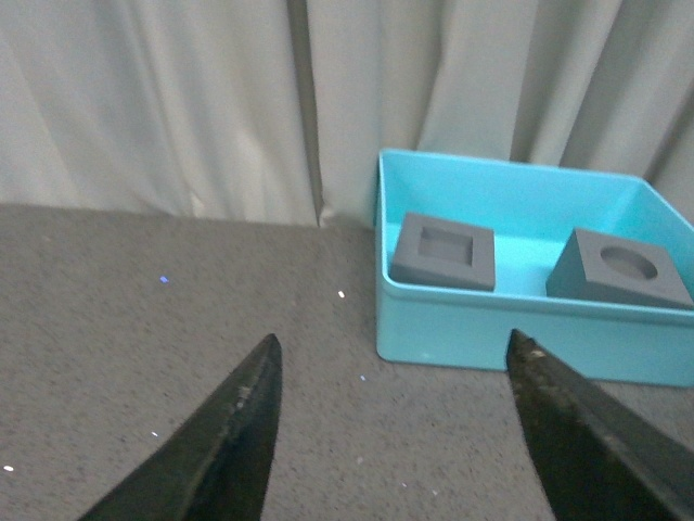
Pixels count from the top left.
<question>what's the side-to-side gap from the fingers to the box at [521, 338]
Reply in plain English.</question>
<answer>The side-to-side move that centers the gripper on the box at [521, 338] is 0.028 m right.</answer>
